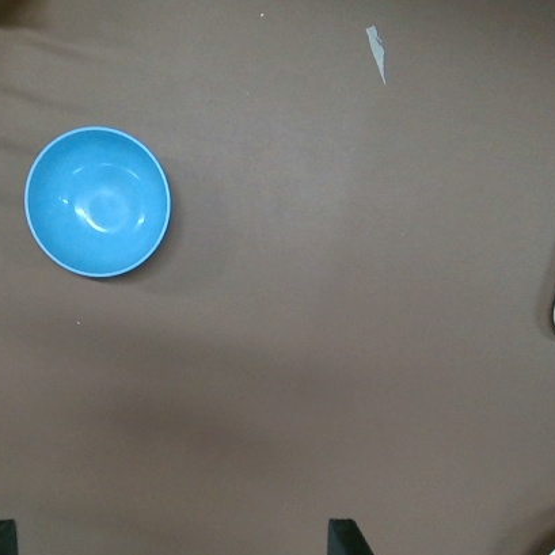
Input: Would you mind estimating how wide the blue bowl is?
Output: 134mm
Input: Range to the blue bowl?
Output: 510mm
